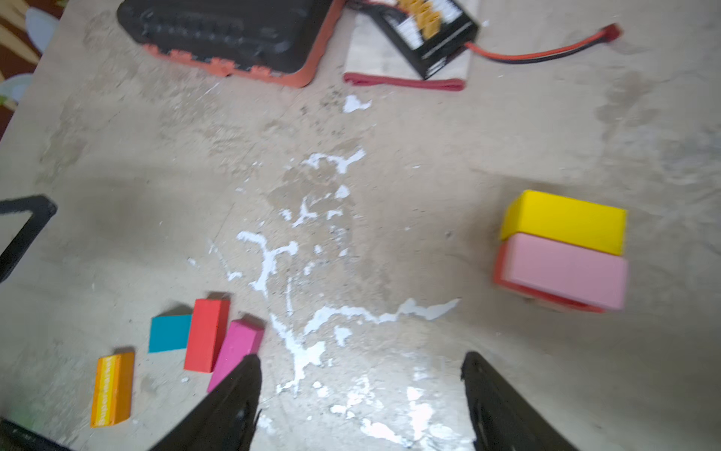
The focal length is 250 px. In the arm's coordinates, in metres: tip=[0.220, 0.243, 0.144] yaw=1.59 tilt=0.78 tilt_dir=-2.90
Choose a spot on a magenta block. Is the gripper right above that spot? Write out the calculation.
Magenta block: at (236, 350)
Where the gripper would land: (391, 331)
Offset right in the image ~ -0.139 m
Offset up in the image ~ -0.015 m
Image right, in the arm's axes = (cos(yaw), sin(yaw)) = (cos(1.59), sin(1.59)) = (-0.019, 1.000)
Image up, in the arm's axes = (-sin(yaw), cos(yaw)) = (-1.000, -0.019)
Move = offset right * image right + offset up * image up = -0.139 * (-0.019, 1.000) + (-0.015) * (-1.000, -0.019) = (0.018, -0.139) m
Target = tip + move = (0.220, 0.243) + (0.018, -0.139) = (0.238, 0.104) m
Distance to move = sqrt(0.018**2 + (-0.139)**2) = 0.140 m
Lined up (within 0.02 m)? 0.140 >= 0.02, so no
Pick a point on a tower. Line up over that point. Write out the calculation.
Tower: at (561, 250)
Where the gripper would land: (391, 331)
Offset right in the image ~ 0.113 m
Offset up in the image ~ 0.051 m
Image right, in the arm's axes = (cos(yaw), sin(yaw)) = (cos(1.59), sin(1.59)) = (-0.019, 1.000)
Image up, in the arm's axes = (-sin(yaw), cos(yaw)) = (-1.000, -0.019)
Move = offset right * image right + offset up * image up = 0.113 * (-0.019, 1.000) + 0.051 * (-1.000, -0.019) = (-0.053, 0.112) m
Target = tip + move = (0.220, 0.243) + (-0.053, 0.112) = (0.167, 0.355) m
Distance to move = sqrt((-0.053)**2 + 0.112**2) = 0.124 m
Lined up before moving (within 0.02 m)? 0.124 >= 0.02, so no
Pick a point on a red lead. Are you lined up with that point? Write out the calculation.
Red lead: at (535, 56)
Where the gripper would land: (391, 331)
Offset right in the image ~ 0.152 m
Offset up in the image ~ 0.239 m
Image right, in the arm's axes = (cos(yaw), sin(yaw)) = (cos(1.59), sin(1.59)) = (-0.019, 1.000)
Image up, in the arm's axes = (-sin(yaw), cos(yaw)) = (-1.000, -0.019)
Move = offset right * image right + offset up * image up = 0.152 * (-0.019, 1.000) + 0.239 * (-1.000, -0.019) = (-0.242, 0.147) m
Target = tip + move = (0.220, 0.243) + (-0.242, 0.147) = (-0.022, 0.390) m
Distance to move = sqrt((-0.242)**2 + 0.147**2) = 0.283 m
Lined up (within 0.02 m)? 0.283 >= 0.02, so no
